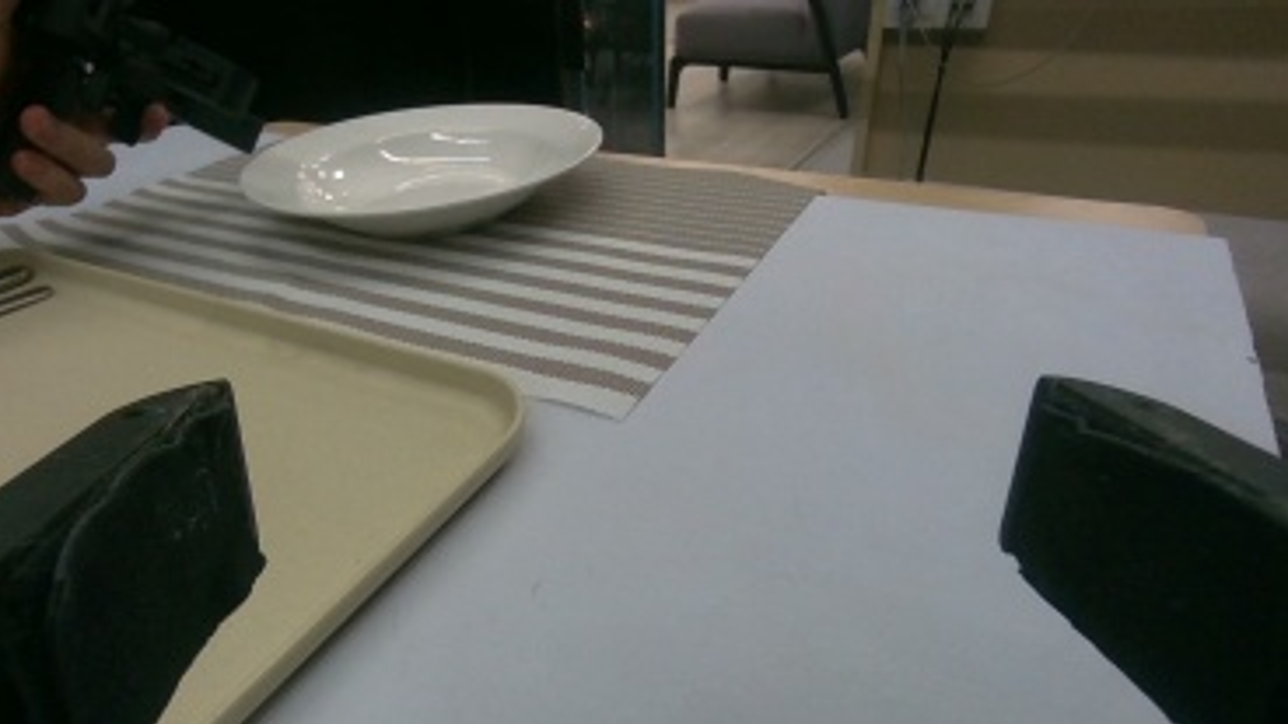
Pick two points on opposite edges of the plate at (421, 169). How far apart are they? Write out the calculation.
Physical size ≈ 19.1 cm
Edges: (244, 188), (582, 158)
Size in pixels = √((582 - 244)² + (188 - 158)²) = 339 px
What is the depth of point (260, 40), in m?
1.056
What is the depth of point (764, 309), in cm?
33.7
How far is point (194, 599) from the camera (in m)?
0.075
